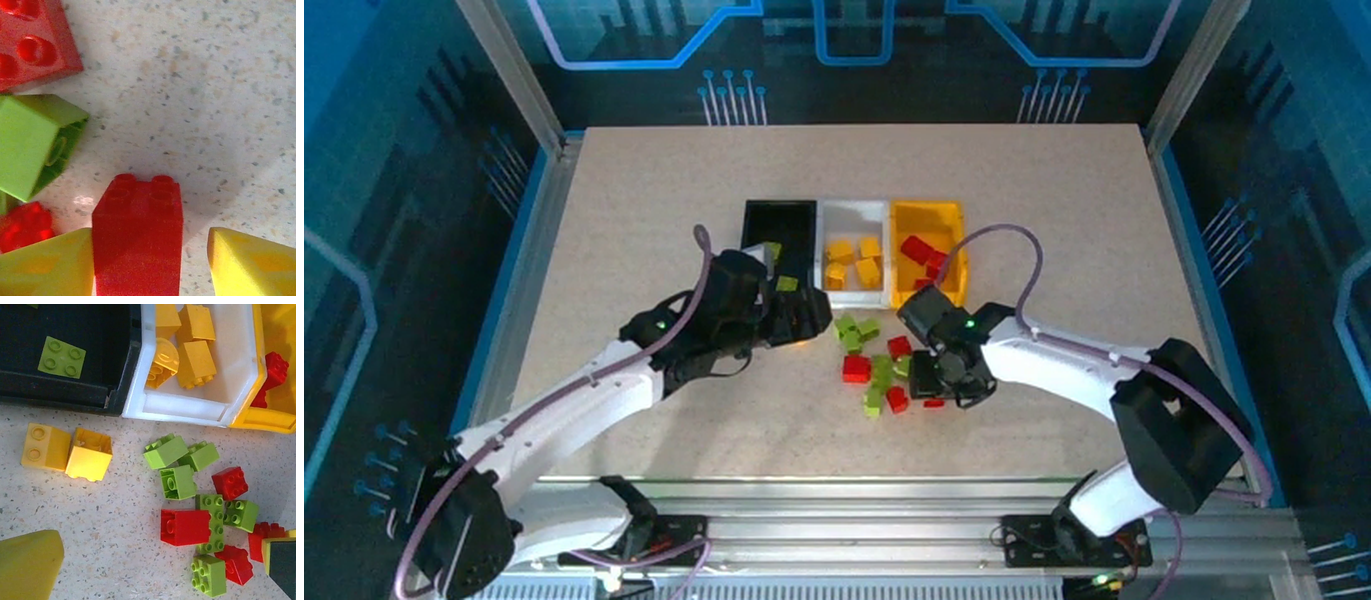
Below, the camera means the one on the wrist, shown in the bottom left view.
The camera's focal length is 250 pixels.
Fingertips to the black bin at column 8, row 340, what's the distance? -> approx. 22.2 cm
